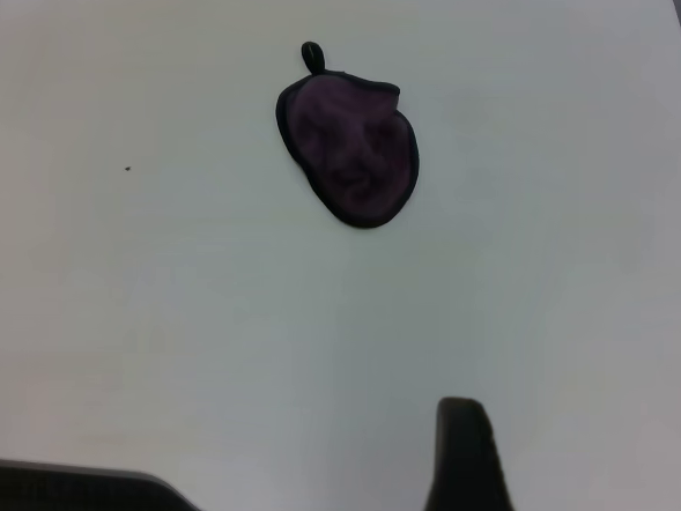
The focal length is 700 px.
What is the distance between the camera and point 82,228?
0.55m

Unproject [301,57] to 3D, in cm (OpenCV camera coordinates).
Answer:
(-3.7, -18.9, 67.0)

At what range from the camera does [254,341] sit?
20.10 inches

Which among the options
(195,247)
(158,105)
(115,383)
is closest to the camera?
(115,383)

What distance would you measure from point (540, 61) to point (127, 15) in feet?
1.32

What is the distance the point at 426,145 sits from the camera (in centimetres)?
62.5

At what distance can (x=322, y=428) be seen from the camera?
48.1cm

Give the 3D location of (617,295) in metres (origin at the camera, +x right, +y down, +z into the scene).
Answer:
(0.219, 0.032, 0.560)

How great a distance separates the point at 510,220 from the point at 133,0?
418 mm

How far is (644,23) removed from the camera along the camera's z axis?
0.74 meters

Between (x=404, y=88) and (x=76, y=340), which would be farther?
(x=404, y=88)

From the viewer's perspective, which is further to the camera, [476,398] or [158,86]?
[158,86]

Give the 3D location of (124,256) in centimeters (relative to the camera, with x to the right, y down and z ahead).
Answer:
(-16.5, 0.0, 53.8)

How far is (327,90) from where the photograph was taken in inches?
24.28

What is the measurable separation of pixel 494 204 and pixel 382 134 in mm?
112

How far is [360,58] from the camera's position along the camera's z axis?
676 millimetres

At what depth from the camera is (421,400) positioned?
0.50 metres

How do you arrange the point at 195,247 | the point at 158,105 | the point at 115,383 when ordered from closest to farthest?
the point at 115,383 < the point at 195,247 < the point at 158,105

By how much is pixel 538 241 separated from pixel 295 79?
0.26 m

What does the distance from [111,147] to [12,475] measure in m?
0.27

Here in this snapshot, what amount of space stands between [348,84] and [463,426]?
546mm

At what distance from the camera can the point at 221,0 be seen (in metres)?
0.70
